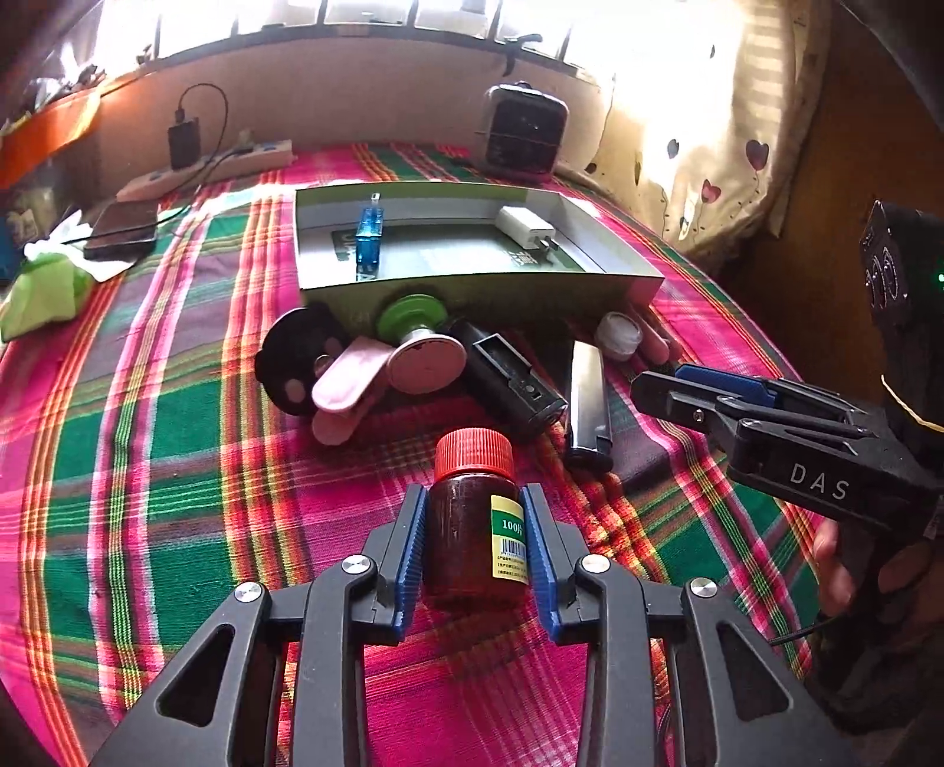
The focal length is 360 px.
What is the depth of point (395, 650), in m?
0.094
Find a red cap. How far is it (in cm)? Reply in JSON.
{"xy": [464, 448], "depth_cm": 11.7}
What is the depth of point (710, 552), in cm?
13.6
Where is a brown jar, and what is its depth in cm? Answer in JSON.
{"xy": [473, 550], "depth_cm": 9.2}
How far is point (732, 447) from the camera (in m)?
0.093
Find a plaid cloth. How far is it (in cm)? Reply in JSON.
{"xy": [230, 504], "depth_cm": 11.0}
